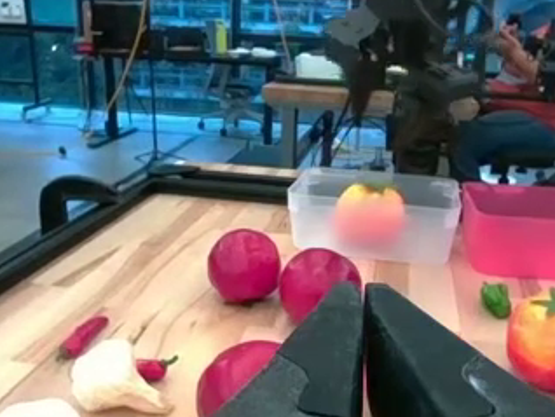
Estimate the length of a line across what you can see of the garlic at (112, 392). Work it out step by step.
True size ≈ 3.7 cm
Edge pixels: (87, 409), (139, 374)
Size in the image = √((139 - 87)² + (409 - 374)²) = 63 px
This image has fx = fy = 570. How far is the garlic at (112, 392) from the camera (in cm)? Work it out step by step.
Depth = focal length × true size / size in the image = 570 × 3.7 / 63 = 33.5 cm
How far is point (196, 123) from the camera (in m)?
4.398
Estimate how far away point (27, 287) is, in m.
0.516
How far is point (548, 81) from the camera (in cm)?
209.1
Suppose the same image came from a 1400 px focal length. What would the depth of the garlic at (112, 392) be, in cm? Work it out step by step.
Depth = focal length × true size / size in the image = 1400 × 3.7 / 63 = 82.2 cm
